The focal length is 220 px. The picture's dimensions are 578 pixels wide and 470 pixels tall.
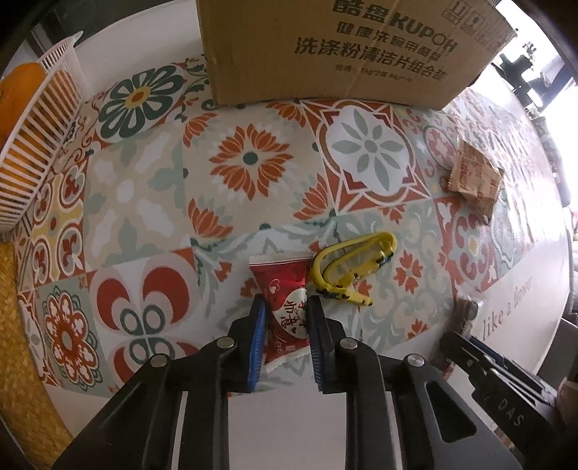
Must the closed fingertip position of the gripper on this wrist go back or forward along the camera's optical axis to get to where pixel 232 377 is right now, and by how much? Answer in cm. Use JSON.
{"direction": "back", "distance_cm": 6.4}

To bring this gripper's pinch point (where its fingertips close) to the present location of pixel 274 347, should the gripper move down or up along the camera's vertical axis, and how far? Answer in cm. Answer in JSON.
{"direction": "down", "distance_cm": 2.0}

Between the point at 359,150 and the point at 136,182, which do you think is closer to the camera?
the point at 136,182

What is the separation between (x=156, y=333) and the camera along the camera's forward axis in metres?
0.116

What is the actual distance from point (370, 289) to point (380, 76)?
0.159m

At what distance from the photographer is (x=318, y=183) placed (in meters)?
0.141

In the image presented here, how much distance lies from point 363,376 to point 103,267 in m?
0.164

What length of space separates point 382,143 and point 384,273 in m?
0.102

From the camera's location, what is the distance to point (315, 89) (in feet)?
0.443

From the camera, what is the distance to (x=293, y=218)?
5.36 inches

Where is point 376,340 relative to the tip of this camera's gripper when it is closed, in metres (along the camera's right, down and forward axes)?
(0.062, 0.030, 0.003)

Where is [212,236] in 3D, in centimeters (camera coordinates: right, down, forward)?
(-4.4, -0.6, 12.9)

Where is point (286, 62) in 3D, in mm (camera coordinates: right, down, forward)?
(0, -113, 103)

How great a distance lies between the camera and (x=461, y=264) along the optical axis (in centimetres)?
15.1

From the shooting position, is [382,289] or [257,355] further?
[382,289]

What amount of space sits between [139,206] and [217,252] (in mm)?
65

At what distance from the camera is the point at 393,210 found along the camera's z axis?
147 millimetres

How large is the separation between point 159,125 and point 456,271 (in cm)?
27.1

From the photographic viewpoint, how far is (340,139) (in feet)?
0.487

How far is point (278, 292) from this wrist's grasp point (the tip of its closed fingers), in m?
0.023

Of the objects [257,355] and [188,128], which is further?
[188,128]

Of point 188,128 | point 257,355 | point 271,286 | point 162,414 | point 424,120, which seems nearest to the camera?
point 162,414

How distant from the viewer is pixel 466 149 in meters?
0.148

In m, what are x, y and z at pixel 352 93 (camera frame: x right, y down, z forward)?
(0.053, -0.123, 0.143)

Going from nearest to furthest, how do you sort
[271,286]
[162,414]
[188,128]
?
1. [162,414]
2. [271,286]
3. [188,128]

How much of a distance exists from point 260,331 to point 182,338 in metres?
0.062

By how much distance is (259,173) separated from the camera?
137 mm
